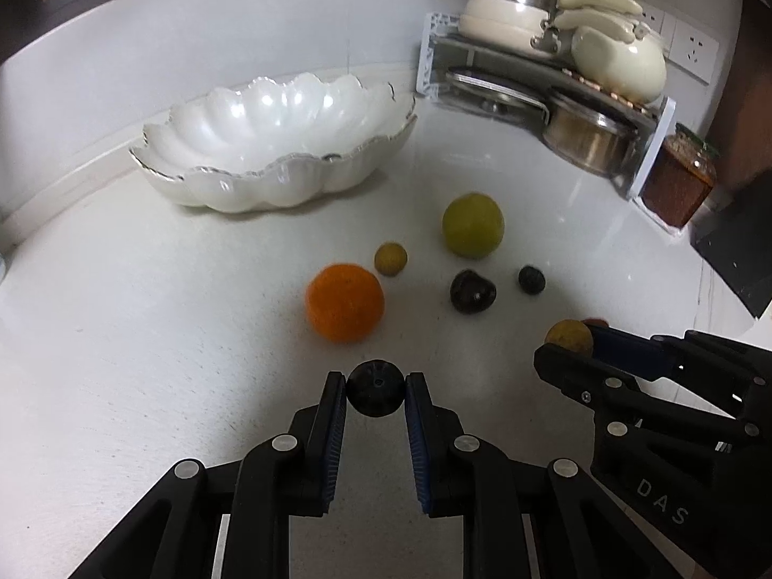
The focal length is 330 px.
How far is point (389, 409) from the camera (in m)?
0.12
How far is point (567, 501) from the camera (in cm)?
5.0
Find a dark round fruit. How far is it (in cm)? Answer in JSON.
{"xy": [374, 384], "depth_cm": 11.6}
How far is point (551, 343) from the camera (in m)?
0.14
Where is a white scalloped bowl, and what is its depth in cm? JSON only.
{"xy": [267, 144], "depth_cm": 34.3}
